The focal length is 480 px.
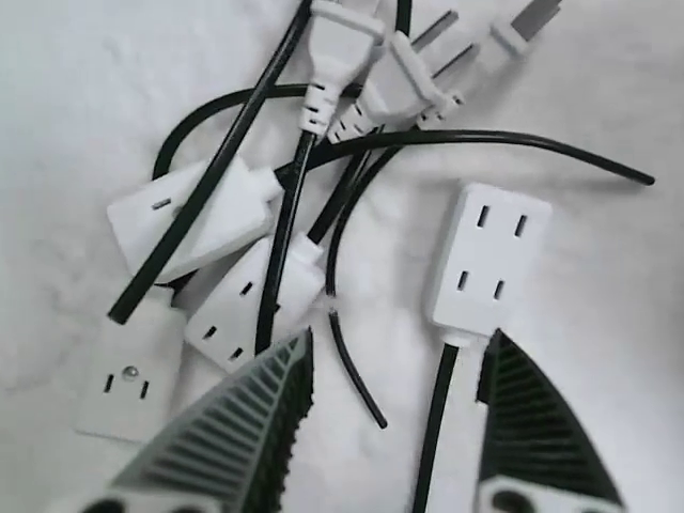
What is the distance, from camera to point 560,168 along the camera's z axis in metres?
0.153

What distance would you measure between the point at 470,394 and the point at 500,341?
69 mm

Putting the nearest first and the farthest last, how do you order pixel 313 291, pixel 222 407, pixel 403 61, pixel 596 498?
pixel 596 498
pixel 222 407
pixel 403 61
pixel 313 291

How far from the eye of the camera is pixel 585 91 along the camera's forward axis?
14.6 cm

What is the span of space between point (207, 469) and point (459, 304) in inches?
3.97

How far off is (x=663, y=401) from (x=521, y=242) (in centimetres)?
8.7

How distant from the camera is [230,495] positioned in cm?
8.0

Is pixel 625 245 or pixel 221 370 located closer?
pixel 625 245

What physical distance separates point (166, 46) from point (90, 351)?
115 millimetres

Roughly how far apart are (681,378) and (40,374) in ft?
0.787

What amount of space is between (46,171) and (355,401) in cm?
13.6

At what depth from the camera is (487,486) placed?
7.7 cm

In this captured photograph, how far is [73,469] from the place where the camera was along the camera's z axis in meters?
0.205

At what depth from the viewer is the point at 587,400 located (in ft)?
0.587

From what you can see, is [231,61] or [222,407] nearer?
[222,407]

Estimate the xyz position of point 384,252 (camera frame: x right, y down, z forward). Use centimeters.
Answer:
(1.8, 0.1, 16.6)

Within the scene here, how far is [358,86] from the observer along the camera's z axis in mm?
153

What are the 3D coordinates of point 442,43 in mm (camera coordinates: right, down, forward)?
(33, -61, 143)

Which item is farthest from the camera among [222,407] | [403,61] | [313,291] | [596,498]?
[313,291]

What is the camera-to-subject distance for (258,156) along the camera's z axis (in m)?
0.158

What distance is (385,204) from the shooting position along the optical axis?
161mm

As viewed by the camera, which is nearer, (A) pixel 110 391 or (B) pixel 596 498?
(B) pixel 596 498

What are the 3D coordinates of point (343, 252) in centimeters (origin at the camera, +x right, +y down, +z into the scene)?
(0.4, 0.1, 16.7)
